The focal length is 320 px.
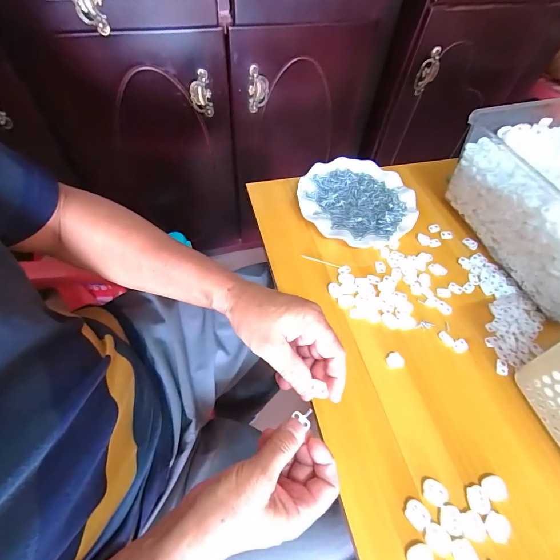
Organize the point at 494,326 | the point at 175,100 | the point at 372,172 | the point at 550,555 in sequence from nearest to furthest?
1. the point at 550,555
2. the point at 494,326
3. the point at 372,172
4. the point at 175,100

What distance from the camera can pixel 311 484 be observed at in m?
0.276

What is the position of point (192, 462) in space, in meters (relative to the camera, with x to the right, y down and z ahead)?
(-0.106, 0.220, 0.390)

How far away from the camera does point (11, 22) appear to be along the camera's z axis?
0.478 metres

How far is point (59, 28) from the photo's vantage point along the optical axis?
19.37 inches

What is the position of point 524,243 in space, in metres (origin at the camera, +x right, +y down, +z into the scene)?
(0.318, -0.048, 0.419)

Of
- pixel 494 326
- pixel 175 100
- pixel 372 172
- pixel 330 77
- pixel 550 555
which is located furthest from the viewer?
pixel 330 77

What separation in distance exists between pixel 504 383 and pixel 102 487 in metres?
0.433

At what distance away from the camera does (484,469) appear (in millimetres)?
330

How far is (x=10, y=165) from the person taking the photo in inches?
10.32

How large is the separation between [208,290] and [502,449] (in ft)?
1.154

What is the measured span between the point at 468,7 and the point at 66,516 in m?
0.908

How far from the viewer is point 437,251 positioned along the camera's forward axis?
1.584 ft

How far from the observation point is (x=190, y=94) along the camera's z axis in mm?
619

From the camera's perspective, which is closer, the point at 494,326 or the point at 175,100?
the point at 494,326

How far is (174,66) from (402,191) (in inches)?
18.07

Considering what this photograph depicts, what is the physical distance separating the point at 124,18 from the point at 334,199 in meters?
0.427

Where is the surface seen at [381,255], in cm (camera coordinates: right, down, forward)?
(15.1, -3.6, 47.9)

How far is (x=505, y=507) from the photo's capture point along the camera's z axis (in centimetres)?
30.9

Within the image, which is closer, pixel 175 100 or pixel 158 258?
pixel 158 258

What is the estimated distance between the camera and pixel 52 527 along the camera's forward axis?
0.214 metres

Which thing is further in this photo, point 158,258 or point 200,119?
point 200,119

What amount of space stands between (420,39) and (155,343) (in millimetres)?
719
